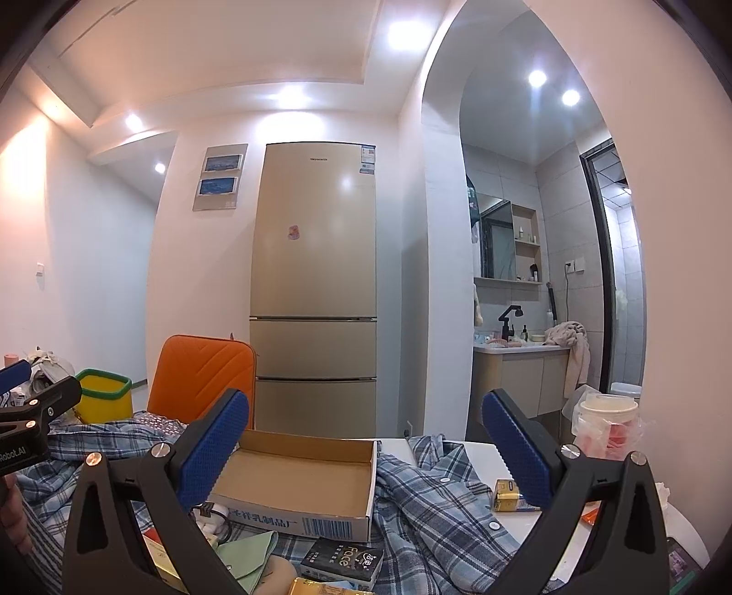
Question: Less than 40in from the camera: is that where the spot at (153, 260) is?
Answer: nope

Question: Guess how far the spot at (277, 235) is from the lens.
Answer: The depth is 109.3cm.

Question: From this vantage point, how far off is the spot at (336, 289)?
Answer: Estimated at 111.8cm.

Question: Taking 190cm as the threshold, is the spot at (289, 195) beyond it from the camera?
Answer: nope

